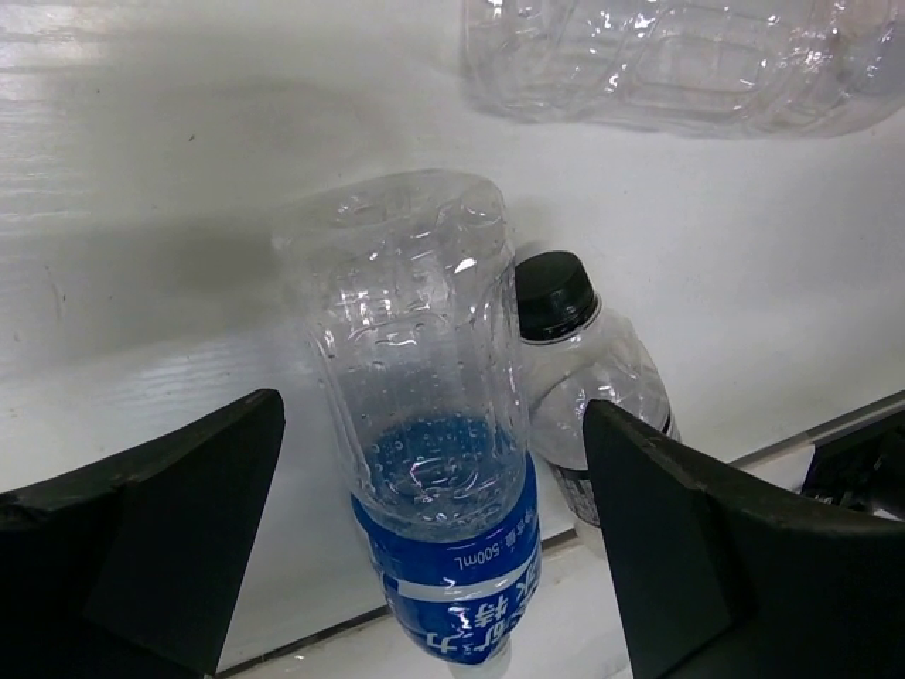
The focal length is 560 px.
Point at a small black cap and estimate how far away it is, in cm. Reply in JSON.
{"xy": [555, 290], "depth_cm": 18.0}
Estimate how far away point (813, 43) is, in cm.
24.5
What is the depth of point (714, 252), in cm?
26.6
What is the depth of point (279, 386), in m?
0.18
